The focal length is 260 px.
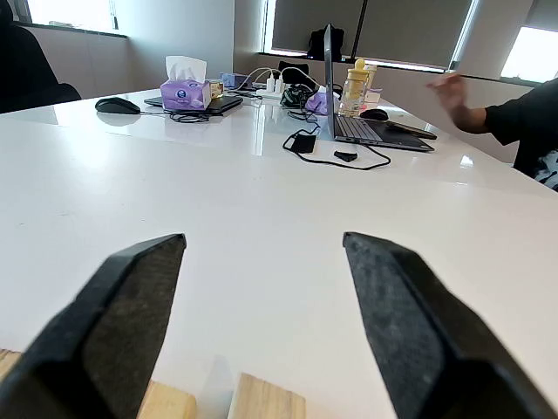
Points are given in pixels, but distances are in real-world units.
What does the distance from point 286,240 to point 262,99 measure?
99.5 centimetres

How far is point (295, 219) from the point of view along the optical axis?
31.2cm

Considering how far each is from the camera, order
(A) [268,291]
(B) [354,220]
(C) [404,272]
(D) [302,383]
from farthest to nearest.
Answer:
(B) [354,220], (A) [268,291], (D) [302,383], (C) [404,272]

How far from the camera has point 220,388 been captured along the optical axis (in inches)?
5.78

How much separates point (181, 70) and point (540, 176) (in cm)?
97.4

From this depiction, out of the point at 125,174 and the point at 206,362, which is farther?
the point at 125,174

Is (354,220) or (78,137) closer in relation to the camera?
(354,220)

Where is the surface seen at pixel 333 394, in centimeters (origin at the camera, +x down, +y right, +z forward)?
(9.7, 3.4, 15.1)

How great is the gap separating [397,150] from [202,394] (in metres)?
0.658

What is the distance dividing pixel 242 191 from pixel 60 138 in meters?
0.365

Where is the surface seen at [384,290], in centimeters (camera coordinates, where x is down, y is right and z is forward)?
(1.8, 3.0, 7.1)

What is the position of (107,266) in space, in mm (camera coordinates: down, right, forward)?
(11, -42, 67)

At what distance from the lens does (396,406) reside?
66 millimetres

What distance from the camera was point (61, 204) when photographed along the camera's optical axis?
28.7 cm

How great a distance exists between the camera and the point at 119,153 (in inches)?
16.97

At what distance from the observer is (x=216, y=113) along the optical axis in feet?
2.528

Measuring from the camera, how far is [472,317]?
56 mm

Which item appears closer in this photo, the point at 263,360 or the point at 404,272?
the point at 404,272

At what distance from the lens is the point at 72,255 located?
22.4cm

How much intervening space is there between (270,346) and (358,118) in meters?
0.901

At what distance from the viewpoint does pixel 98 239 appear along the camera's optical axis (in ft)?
0.804

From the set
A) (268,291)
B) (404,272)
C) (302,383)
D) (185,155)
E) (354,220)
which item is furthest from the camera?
(185,155)

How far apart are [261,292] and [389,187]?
318 millimetres
